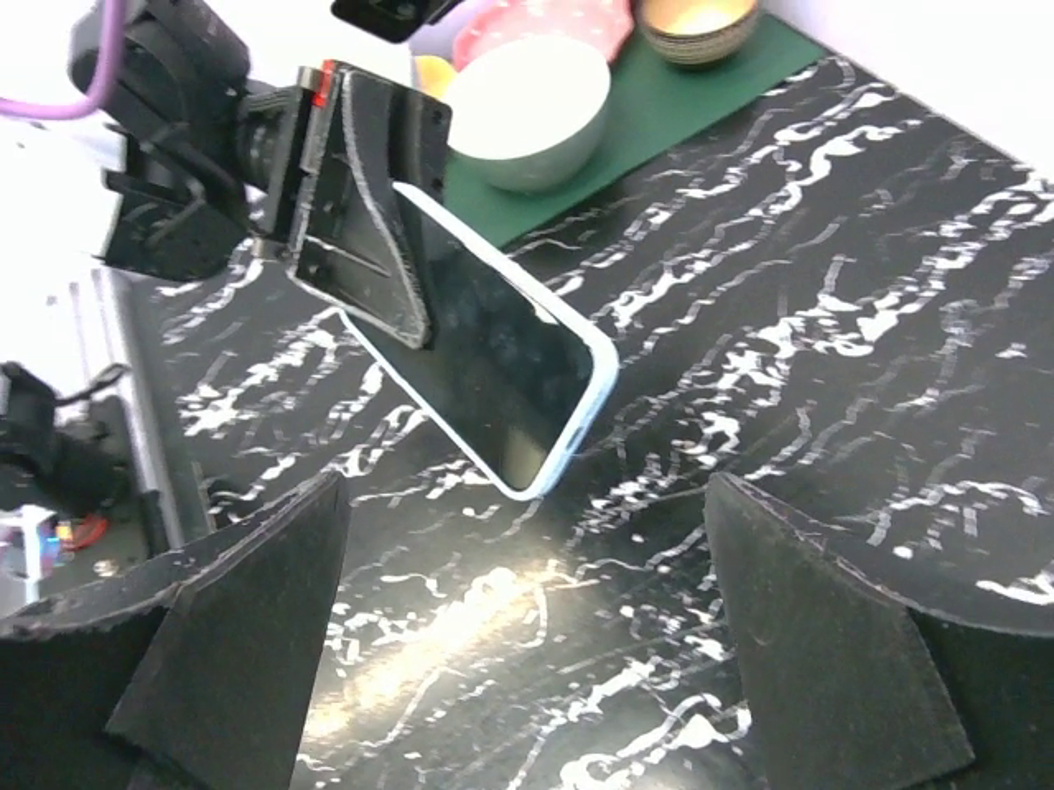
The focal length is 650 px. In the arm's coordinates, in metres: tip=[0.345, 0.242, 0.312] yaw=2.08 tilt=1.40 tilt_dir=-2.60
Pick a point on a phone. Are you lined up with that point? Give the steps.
Phone: pixel (514, 374)
Where the gripper would land if lowered vertically: (641, 667)
Gap right in the image ~ -0.023 m
Gap up in the image ~ 0.078 m
Image right, in the arm's axes = (cos(yaw), sin(yaw)) = (cos(2.08), sin(2.08)) = (-0.487, 0.873)
Image up, in the arm's axes = (-sin(yaw), cos(yaw)) = (-0.873, -0.487)
Move = gap right * image right + gap up * image up = -0.023 * (-0.487, 0.873) + 0.078 * (-0.873, -0.487) = (-0.057, -0.058) m
New position = tip + move = (0.345, 0.242) + (-0.057, -0.058) = (0.288, 0.184) m
Distance to move = sqrt((-0.057)**2 + (-0.058)**2) = 0.081 m
Lined up (within 0.02 m)? 0.081 >= 0.02, so no
